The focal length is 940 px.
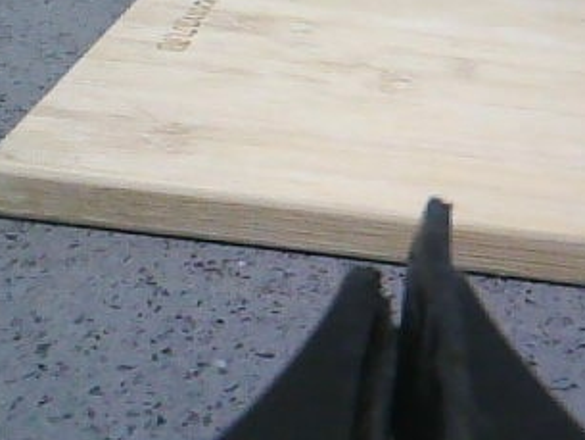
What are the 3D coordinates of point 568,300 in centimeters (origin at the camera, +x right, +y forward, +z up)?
(7.3, 24.7, -2.2)

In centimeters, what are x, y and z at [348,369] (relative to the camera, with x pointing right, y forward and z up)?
(0.6, 9.5, -1.5)

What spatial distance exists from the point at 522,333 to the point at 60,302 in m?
0.114

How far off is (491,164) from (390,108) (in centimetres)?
4.4

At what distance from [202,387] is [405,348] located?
0.107 meters

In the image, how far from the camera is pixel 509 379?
3.54 inches

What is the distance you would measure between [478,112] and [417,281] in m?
0.196

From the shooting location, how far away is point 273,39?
1.134 ft

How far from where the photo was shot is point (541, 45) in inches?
13.94

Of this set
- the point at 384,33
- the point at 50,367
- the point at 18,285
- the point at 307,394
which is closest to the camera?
the point at 307,394

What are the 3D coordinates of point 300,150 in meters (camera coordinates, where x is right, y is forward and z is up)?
(0.002, 0.277, 0.020)

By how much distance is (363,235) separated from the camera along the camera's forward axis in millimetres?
255

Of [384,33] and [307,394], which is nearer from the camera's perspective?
[307,394]

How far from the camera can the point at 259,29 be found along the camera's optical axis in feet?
1.155

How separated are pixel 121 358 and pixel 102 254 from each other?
0.041 metres

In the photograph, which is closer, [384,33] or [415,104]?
[415,104]

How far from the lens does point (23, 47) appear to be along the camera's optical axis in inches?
14.51

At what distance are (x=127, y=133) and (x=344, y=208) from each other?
0.070 metres

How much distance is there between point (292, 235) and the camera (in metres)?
0.258

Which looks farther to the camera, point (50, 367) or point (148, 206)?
point (148, 206)

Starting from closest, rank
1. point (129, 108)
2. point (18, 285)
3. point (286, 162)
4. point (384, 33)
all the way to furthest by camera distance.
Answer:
1. point (18, 285)
2. point (286, 162)
3. point (129, 108)
4. point (384, 33)

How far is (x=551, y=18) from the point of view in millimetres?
379

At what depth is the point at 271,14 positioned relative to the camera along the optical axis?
366mm
